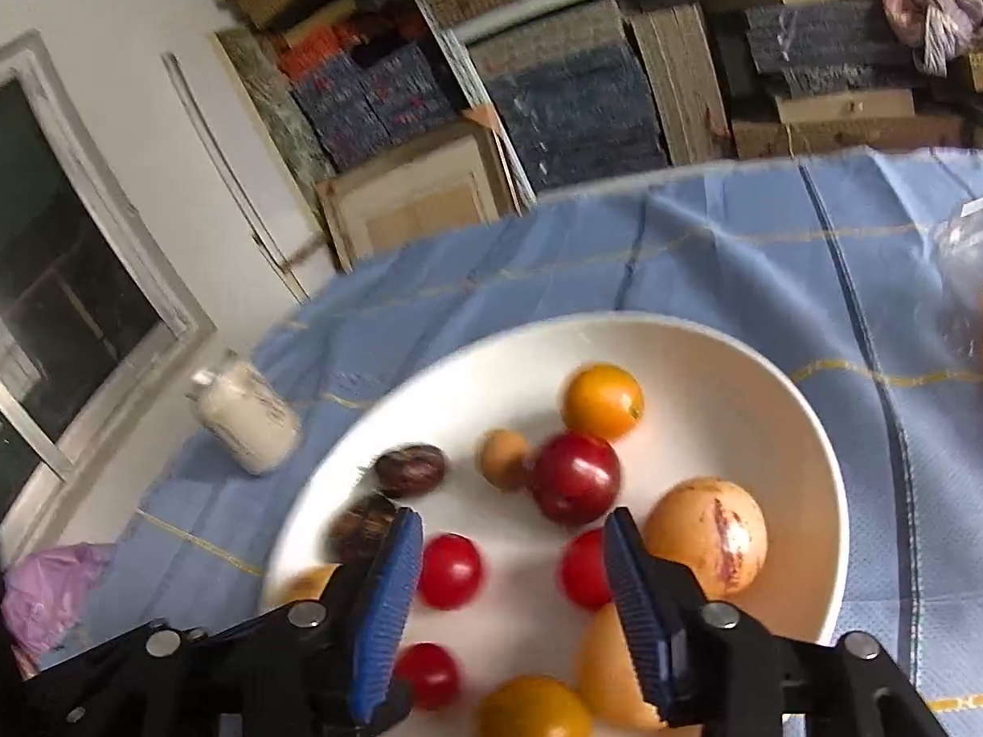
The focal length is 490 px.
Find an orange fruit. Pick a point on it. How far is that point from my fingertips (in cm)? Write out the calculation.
Where the fingertips would meet: at (512, 535), depth ≈ 12.9 cm
Orange fruit: at (604, 404), depth ≈ 21.1 cm
Forward = object depth - fingertip depth = 21.1 - 12.9 = 8.2 cm
Right of the fingertips ≈ 4.0 cm
Down from the fingertips ≈ -3.4 cm
Straight-line distance = √(forward² + right² + down²) = √(8.2² + 4.0² + (-3.4)²) = 9.7 cm
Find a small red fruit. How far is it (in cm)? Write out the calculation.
Location: (577, 470)
Edges: (566, 525), (584, 434)
Apparent size = √((584 - 566)² + (525 - 434)²) = 93 px
Real size ≈ 3.7 cm
Depth = focal length · real size / apparent size = 490 · 3.7 / 93 = 19.5 cm
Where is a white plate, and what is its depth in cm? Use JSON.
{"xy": [724, 415], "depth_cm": 20.0}
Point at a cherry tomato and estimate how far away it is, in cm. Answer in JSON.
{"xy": [452, 560], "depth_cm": 18.8}
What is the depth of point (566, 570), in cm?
16.7
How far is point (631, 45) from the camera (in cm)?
90.2
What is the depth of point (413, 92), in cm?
119.9
